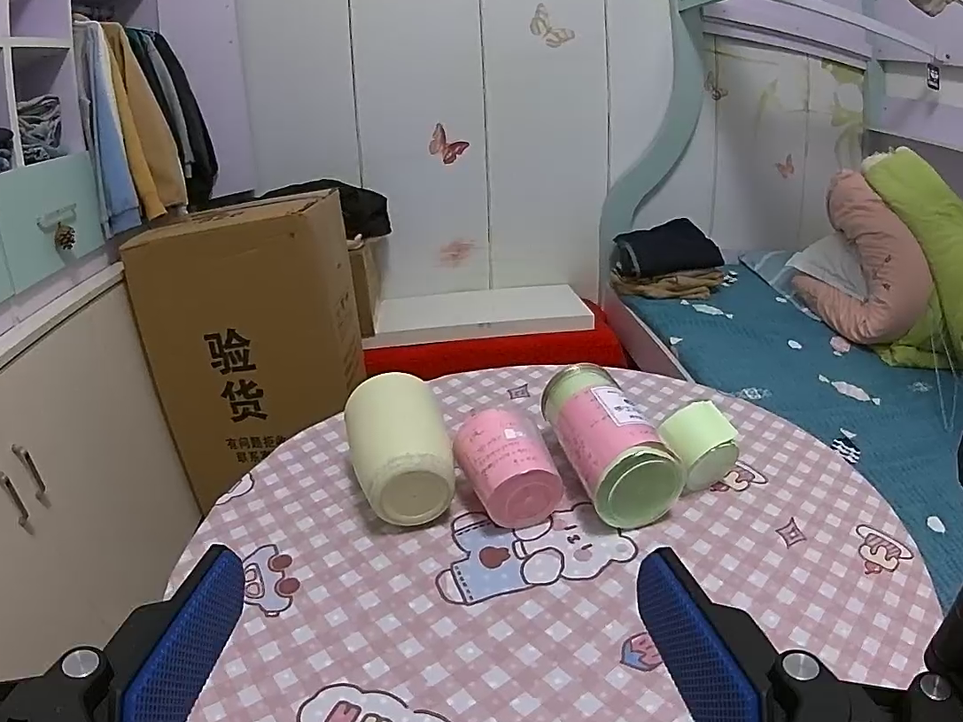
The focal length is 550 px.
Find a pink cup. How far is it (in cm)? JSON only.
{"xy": [508, 474], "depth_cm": 35.4}
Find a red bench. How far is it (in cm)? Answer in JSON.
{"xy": [494, 348], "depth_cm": 149.9}
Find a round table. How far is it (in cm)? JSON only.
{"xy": [459, 685], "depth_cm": 27.2}
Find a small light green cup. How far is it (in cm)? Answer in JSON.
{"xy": [700, 446], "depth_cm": 36.6}
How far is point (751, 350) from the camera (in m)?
1.199
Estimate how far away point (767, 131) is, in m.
1.491
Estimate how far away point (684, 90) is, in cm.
142.4
